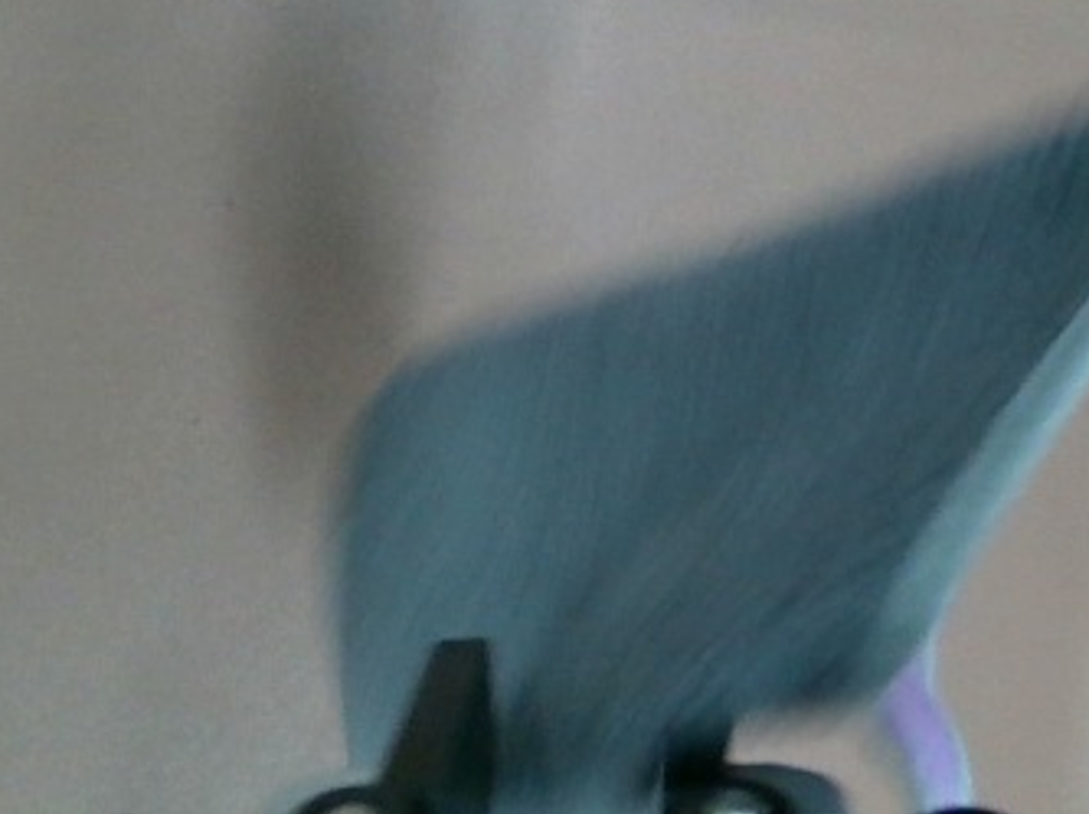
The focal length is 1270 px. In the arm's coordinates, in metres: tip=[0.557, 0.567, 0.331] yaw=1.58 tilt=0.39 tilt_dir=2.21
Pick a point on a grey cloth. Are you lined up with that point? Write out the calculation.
Grey cloth: at (819, 436)
Spot straight below the gripper: (578, 704)
Offset right in the picture ~ 0.028 m
Offset up in the picture ~ 0.034 m
Picture right, in the arm's axes = (cos(yaw), sin(yaw)) = (cos(1.58), sin(1.58)) = (-0.009, 1.000)
Picture up, in the arm's axes = (-sin(yaw), cos(yaw)) = (-1.000, -0.009)
Move = offset right * picture right + offset up * picture up = 0.028 * (-0.009, 1.000) + 0.034 * (-1.000, -0.009) = (-0.034, 0.028) m
Target = tip + move = (0.557, 0.567) + (-0.034, 0.028) = (0.523, 0.595) m
Distance to move = sqrt((-0.034)**2 + 0.028**2) = 0.044 m
Lined up (within 0.02 m)? 0.044 >= 0.02, so no
